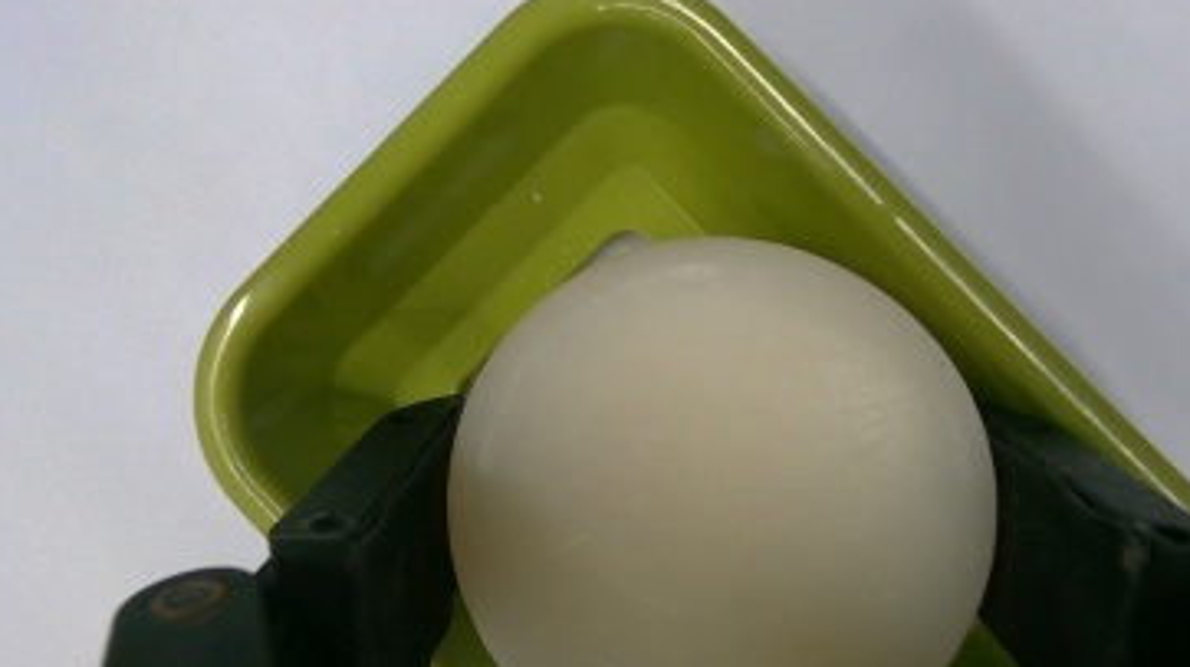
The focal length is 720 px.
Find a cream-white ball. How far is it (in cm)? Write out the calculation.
Pixel: (721, 484)
Edges: (452, 507), (994, 507)
Span in the image = 994 − 452 = 542 px
Actual span ≈ 6.0 cm
Depth = focal length × actual span ÷ span in the image = 720 × 6.0 ÷ 542 = 8.0 cm
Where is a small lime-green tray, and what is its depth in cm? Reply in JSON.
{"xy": [616, 123], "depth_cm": 11.3}
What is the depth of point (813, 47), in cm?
12.2
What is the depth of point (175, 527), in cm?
13.4
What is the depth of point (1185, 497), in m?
0.083
